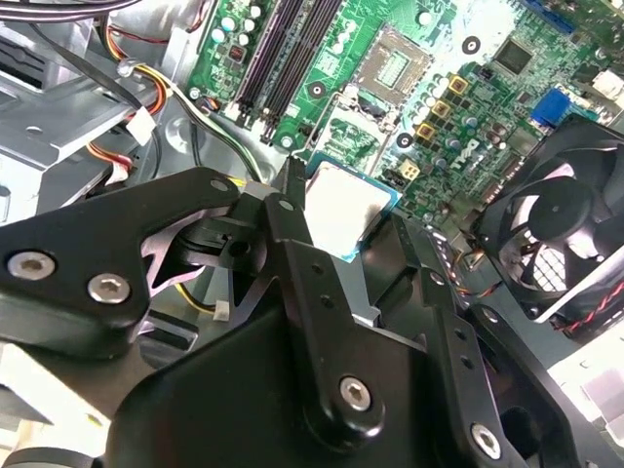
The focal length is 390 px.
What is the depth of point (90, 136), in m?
0.18
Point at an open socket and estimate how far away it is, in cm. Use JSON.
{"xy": [390, 65], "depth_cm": 25.8}
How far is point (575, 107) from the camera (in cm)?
25.1
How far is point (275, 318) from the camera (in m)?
0.08
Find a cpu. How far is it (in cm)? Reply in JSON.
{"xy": [343, 207], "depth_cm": 15.3}
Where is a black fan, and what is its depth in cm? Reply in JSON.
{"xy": [565, 224], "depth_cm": 19.9}
